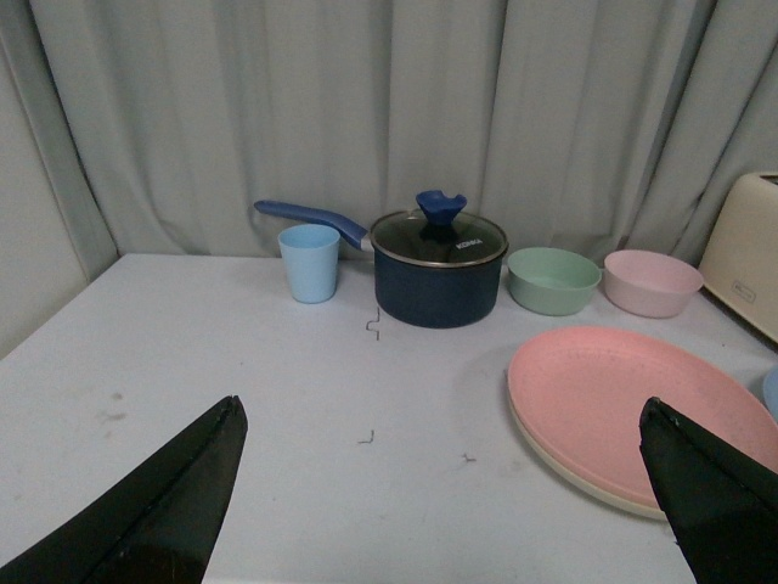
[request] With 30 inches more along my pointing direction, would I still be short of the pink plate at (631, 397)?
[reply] No.
